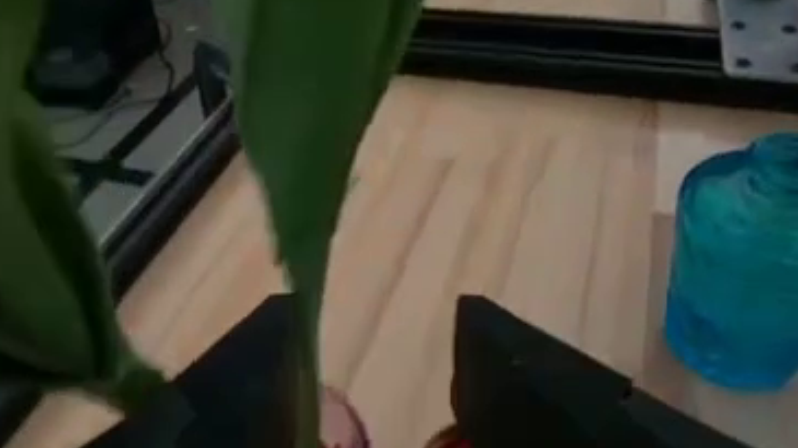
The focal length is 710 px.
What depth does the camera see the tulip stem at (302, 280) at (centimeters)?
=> 11.0 cm
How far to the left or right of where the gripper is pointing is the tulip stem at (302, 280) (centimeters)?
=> left: 1.3 cm
